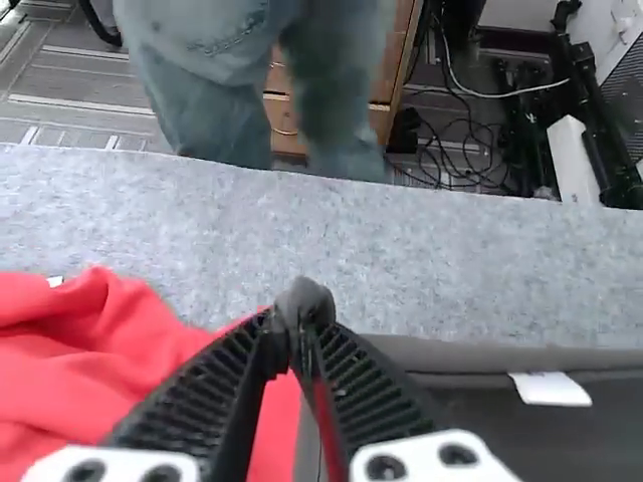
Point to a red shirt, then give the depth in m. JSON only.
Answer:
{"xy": [91, 342], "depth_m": 0.246}

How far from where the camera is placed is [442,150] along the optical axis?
122.4 cm

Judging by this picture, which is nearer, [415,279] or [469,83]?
[415,279]

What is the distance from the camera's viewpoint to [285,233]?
311 mm

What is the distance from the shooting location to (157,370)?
241 mm

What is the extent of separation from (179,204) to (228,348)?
22.6cm

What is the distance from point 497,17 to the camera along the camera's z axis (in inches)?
53.21

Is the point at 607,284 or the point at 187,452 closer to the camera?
the point at 187,452

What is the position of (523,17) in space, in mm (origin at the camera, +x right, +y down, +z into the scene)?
(621, -640, 1333)

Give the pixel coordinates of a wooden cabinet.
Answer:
[391, 55]

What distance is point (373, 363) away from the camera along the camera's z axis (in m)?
0.102

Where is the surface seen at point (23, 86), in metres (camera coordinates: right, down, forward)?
(-0.818, -0.430, 1.306)

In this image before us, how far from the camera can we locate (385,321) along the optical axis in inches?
11.12

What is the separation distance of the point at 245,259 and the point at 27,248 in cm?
14.2

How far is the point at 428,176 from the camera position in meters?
1.181

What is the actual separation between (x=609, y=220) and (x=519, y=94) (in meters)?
1.021

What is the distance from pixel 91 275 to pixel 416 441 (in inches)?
9.02

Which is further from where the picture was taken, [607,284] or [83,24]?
[83,24]

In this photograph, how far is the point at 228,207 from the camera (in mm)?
319
